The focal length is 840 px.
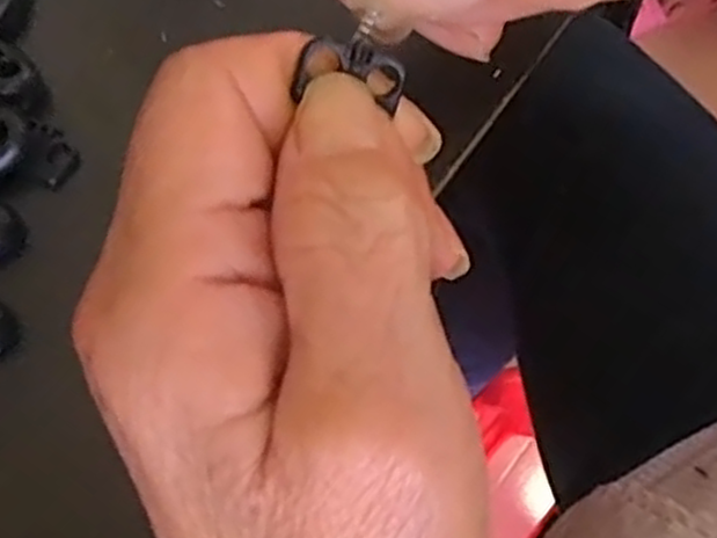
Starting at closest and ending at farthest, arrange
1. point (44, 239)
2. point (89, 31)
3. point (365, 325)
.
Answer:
point (365, 325) < point (44, 239) < point (89, 31)

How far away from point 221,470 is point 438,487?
1.13 inches

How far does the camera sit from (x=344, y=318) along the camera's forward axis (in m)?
0.110

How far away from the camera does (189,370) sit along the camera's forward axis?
0.111m

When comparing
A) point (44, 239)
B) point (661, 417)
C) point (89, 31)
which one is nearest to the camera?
point (44, 239)

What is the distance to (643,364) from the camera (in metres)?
0.443

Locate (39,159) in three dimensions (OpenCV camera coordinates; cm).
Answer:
(-7.3, -2.5, 19.0)

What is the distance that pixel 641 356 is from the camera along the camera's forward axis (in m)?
0.444

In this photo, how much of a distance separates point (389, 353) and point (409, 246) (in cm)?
1.6

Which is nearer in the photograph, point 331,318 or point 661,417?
point 331,318

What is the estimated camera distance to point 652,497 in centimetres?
29.6

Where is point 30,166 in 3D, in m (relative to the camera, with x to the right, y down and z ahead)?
(-0.075, -0.024, 0.190)

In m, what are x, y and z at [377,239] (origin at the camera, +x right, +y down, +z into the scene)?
(0.002, -0.004, 0.114)

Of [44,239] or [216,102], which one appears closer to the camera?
[216,102]

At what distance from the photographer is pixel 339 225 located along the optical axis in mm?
114

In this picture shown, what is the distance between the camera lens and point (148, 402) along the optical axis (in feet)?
0.369

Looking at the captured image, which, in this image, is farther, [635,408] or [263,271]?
[635,408]

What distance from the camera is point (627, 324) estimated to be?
446 millimetres

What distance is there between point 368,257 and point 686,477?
224 mm

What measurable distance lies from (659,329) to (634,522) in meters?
0.173

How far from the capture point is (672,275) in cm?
44.1

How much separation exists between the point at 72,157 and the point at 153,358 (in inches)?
4.02
